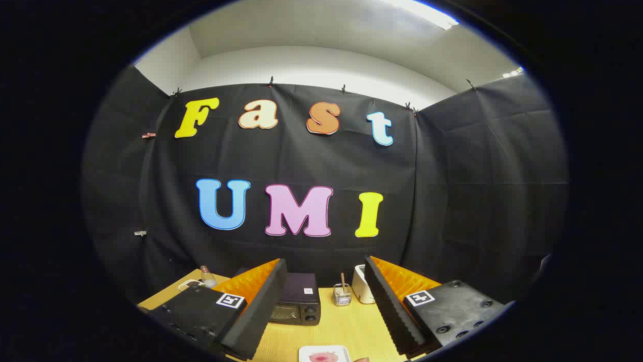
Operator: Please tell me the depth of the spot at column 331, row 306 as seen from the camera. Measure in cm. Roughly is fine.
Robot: Approx. 55 cm.
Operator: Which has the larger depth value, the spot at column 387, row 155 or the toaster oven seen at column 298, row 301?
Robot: The spot at column 387, row 155.
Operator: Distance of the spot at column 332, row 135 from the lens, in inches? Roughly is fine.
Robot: Approx. 39 in.
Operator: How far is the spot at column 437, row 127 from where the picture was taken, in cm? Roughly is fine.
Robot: Approx. 92 cm.
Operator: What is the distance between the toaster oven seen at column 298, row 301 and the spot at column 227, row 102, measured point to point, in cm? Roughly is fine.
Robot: Approx. 128 cm.
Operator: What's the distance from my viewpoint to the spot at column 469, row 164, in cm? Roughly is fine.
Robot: Approx. 67 cm.
